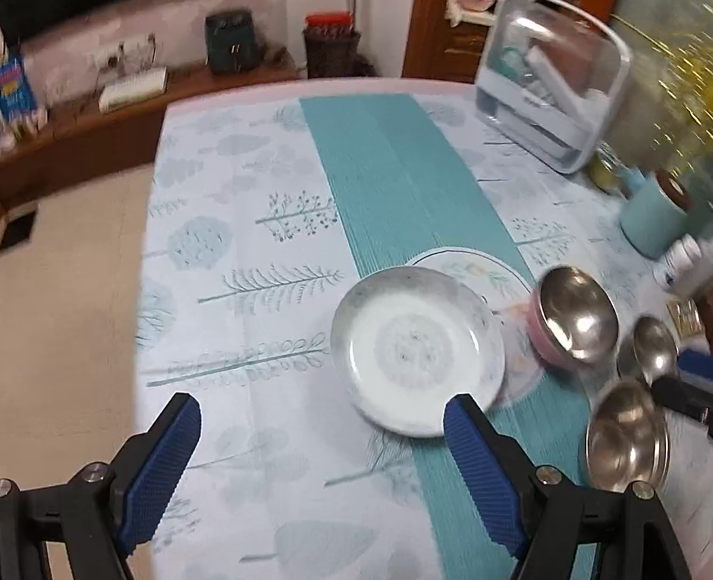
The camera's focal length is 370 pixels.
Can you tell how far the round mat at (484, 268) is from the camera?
0.429m.
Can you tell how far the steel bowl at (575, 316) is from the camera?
0.366m.
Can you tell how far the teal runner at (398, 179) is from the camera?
0.497m.
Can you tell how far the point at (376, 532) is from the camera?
0.263m.
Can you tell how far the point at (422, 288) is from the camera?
0.392m.
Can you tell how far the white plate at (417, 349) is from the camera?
0.362m.
